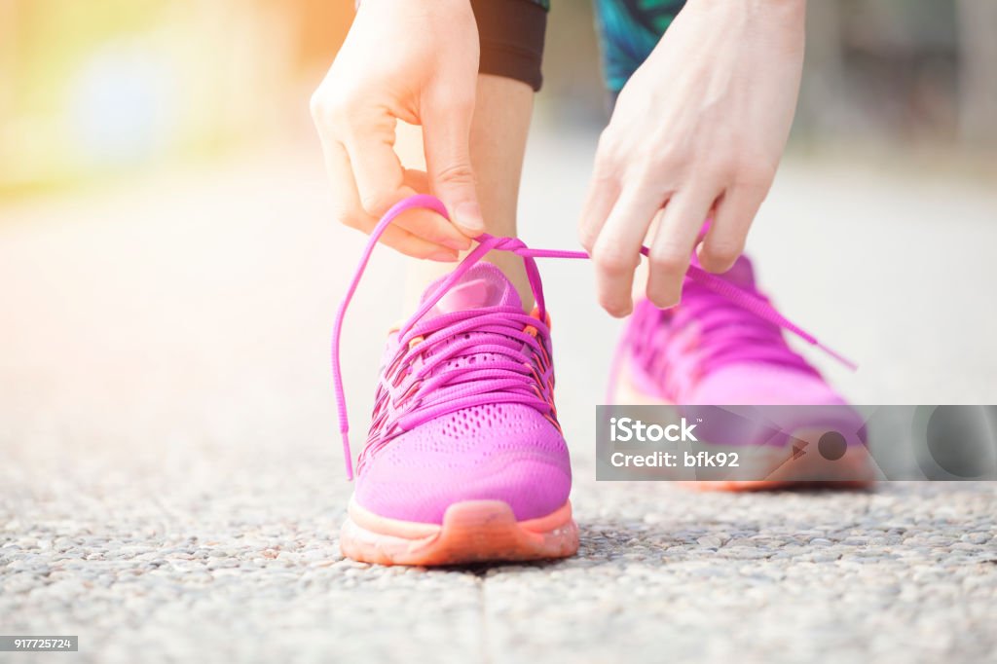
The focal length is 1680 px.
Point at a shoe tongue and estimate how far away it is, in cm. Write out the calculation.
Pixel: (474, 291)
Opposite edges: (422, 299), (514, 288)
Size in the image = √((514 − 422)² + (299 − 288)²) = 93 px
Actual size ≈ 4.3 cm
Distance from the camera = focal length × actual size / size in the image = 1680 × 4.3 / 93 = 77.7 cm
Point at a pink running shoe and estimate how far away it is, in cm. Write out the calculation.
Pixel: (462, 426)
Opposite edges: (454, 562), (478, 239)
Size in the image = √((478 − 454)² + (562 − 239)²) = 324 px
Actual size ≈ 14.1 cm
Distance from the camera = focal length × actual size / size in the image = 1680 × 14.1 / 324 = 73.1 cm
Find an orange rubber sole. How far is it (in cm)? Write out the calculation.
Pixel: (459, 536)
Opposite edges: (339, 538), (576, 533)
Size in the image = √((576 − 339)² + (538 − 533)²) = 237 px
Actual size ≈ 9.9 cm
Distance from the camera = focal length × actual size / size in the image = 1680 × 9.9 / 237 = 70.2 cm
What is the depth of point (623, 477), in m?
0.947
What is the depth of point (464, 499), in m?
0.697
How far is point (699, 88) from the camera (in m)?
0.690
